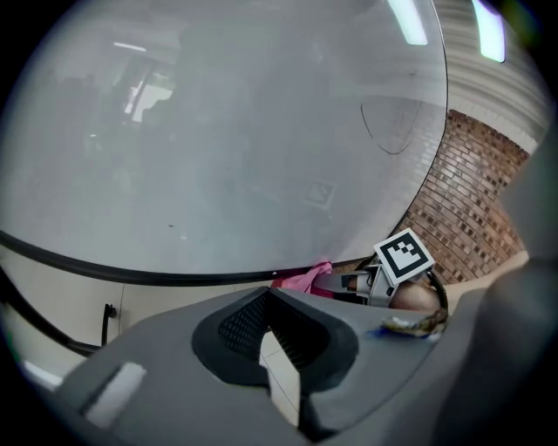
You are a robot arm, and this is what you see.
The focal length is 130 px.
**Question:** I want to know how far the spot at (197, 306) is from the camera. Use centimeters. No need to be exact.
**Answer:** 6 centimetres

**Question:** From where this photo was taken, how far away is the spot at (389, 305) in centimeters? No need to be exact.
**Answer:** 12 centimetres

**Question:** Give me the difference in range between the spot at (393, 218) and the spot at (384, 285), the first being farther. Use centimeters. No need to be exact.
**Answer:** 37 centimetres

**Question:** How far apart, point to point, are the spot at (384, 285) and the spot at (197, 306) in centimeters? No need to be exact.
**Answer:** 20 centimetres

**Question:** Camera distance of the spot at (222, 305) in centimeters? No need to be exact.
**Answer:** 7 centimetres

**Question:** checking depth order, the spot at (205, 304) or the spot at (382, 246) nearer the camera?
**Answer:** the spot at (205, 304)

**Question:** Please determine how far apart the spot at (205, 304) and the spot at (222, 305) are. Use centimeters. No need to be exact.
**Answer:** 1 centimetre

